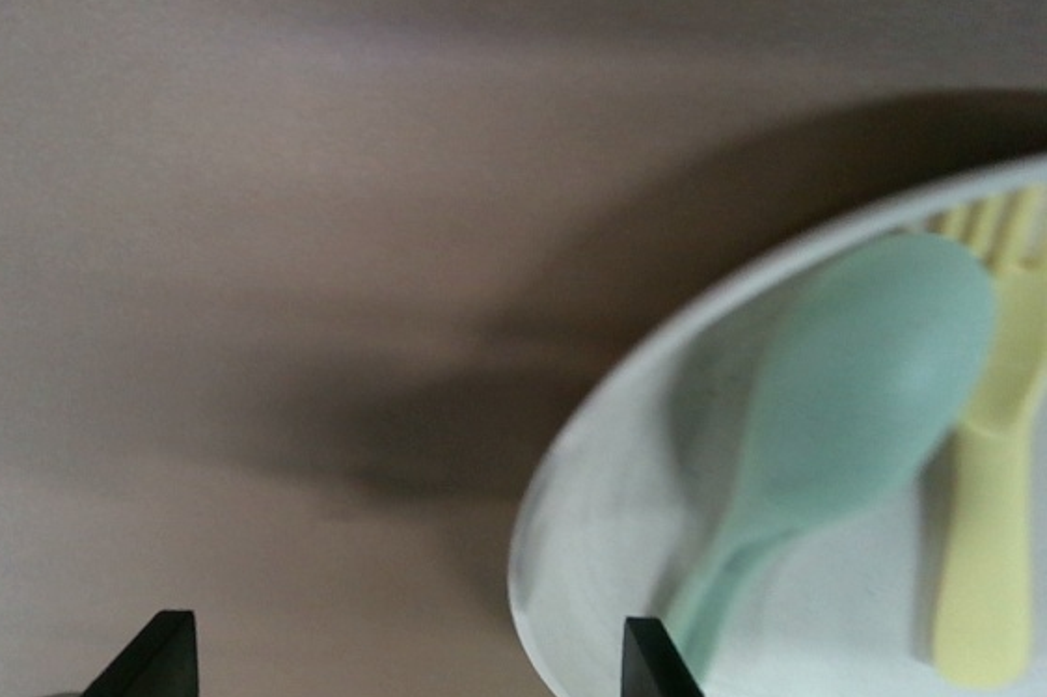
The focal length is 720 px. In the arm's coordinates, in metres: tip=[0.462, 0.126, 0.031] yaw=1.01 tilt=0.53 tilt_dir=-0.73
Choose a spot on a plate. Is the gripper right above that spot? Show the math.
Plate: at (826, 642)
Where the gripper would land: (432, 529)
Error right in the image ≈ 0.113 m
Error up in the image ≈ -0.037 m
Image right, in the arm's axes = (cos(yaw), sin(yaw)) = (cos(1.01), sin(1.01)) = (0.532, 0.847)
Image up, in the arm's axes = (-sin(yaw), cos(yaw)) = (-0.847, 0.532)
Move = error right × image right + error up × image up = 0.113 × (0.532, 0.847) + (-0.037) × (-0.847, 0.532) = (0.091, 0.076) m
Goal = tip + move = (0.462, 0.126) + (0.091, 0.076) = (0.553, 0.202) m
Distance to move = √(0.091² + 0.076²) = 0.119 m
Lined up (within 0.02 m)? 0.119 ≥ 0.02, so no
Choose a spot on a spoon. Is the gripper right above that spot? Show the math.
Spoon: at (874, 353)
Where the gripper would land: (432, 529)
Error right in the image ≈ 0.084 m
Error up in the image ≈ 0.075 m
Image right, in the arm's axes = (cos(yaw), sin(yaw)) = (cos(1.01), sin(1.01)) = (0.532, 0.847)
Image up, in the arm's axes = (-sin(yaw), cos(yaw)) = (-0.847, 0.532)
Move = error right × image right + error up × image up = 0.084 × (0.532, 0.847) + 0.075 × (-0.847, 0.532) = (-0.019, 0.111) m
Goal = tip + move = (0.462, 0.126) + (-0.019, 0.111) = (0.443, 0.237) m
Distance to move = √((-0.019)² + 0.111²) = 0.113 m
Lined up (within 0.02 m)? 0.113 ≥ 0.02, so no
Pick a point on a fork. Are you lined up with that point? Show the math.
Fork: at (982, 604)
Where the gripper would land: (432, 529)
Error right in the image ≈ 0.141 m
Error up in the image ≈ -0.007 m
Image right, in the arm's axes = (cos(yaw), sin(yaw)) = (cos(1.01), sin(1.01)) = (0.532, 0.847)
Image up, in the arm's axes = (-sin(yaw), cos(yaw)) = (-0.847, 0.532)
Move = error right × image right + error up × image up = 0.141 × (0.532, 0.847) + (-0.007) × (-0.847, 0.532) = (0.081, 0.116) m
Goal = tip + move = (0.462, 0.126) + (0.081, 0.116) = (0.543, 0.242) m
Distance to move = √(0.081² + 0.116²) = 0.141 m
Lined up (within 0.02 m)? 0.141 ≥ 0.02, so no
